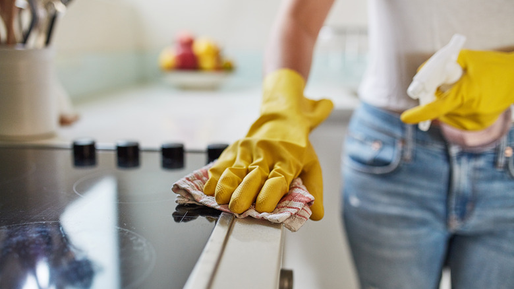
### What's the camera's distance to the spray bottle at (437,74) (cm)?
Roughly 103.1 cm.

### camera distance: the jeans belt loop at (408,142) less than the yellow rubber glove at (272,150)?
No.

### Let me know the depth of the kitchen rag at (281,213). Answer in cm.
Roughly 86.7 cm.

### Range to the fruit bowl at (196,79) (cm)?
Roughly 223.7 cm.

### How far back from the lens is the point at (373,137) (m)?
Roughly 1.297 m.

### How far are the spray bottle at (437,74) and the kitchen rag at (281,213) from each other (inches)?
Roughly 13.7 in.

